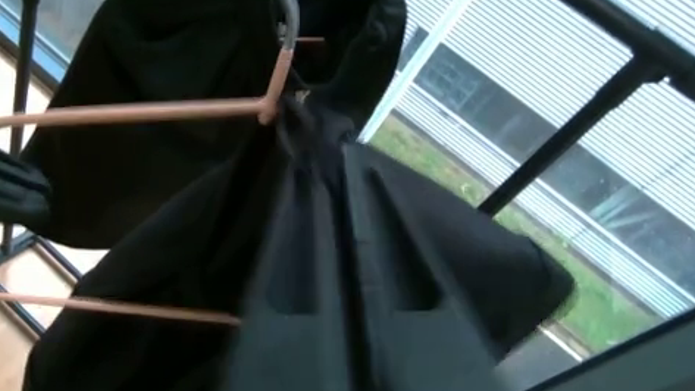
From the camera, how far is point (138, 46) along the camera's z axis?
1.510 ft

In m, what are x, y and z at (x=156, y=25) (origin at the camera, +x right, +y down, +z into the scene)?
(-0.195, -0.173, 0.460)

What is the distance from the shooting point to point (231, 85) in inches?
18.47

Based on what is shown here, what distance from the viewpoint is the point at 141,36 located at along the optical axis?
0.463 m

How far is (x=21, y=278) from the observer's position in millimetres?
1069

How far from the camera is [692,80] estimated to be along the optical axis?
0.448 metres

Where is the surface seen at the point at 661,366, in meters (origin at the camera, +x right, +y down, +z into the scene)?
(0.650, 0.356, 1.065)

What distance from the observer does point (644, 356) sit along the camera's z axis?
111.2 cm

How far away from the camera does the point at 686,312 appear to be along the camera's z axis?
3.432ft

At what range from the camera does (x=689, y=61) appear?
1.450ft

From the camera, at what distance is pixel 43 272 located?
3.638ft
